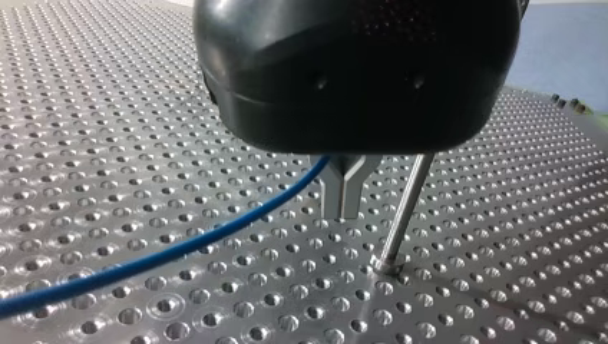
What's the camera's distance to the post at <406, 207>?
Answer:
21.2 centimeters
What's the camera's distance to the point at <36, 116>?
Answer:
30.0 centimeters
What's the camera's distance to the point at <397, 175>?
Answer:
33.2 centimeters
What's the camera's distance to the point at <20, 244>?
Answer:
19.4 centimeters
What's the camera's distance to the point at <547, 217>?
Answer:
32.0 centimeters
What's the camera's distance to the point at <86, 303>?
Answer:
17.3 centimeters
